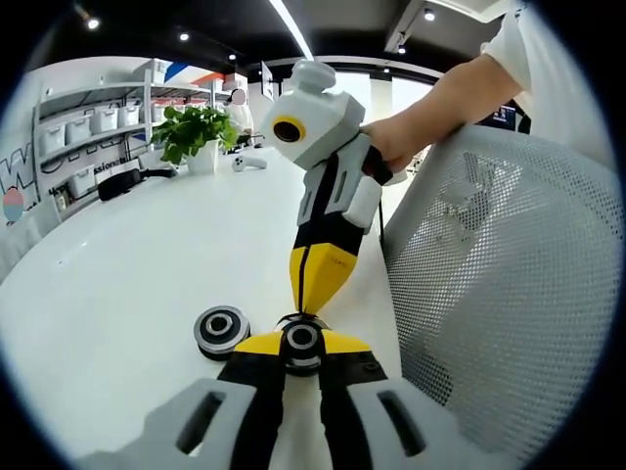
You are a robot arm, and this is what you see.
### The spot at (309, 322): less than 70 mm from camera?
no

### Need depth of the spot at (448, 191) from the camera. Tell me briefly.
Somewhere near 189 mm.

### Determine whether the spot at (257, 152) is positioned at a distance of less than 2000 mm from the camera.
yes

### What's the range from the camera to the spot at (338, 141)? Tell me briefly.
Looks like 148 mm.

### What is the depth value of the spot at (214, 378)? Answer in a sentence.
I'd say 107 mm.

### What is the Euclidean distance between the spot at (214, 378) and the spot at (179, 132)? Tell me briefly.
Roughly 795 mm.

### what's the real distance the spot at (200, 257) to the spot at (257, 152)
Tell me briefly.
Close to 1172 mm.

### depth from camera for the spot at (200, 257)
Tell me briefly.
About 232 mm from the camera.

